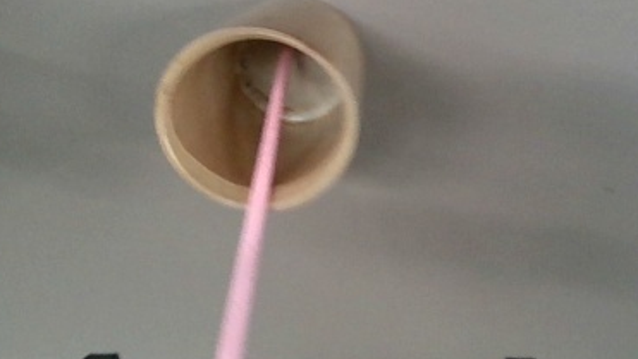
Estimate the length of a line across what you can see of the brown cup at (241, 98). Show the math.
Real size ≈ 8.2 cm
Opposite edges: (157, 93), (358, 107)
Size in the image = sqrt((358 - 157)^2 + (107 - 93)^2) = 201 px
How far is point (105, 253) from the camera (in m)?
0.44
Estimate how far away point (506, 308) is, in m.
0.44
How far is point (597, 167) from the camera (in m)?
0.41
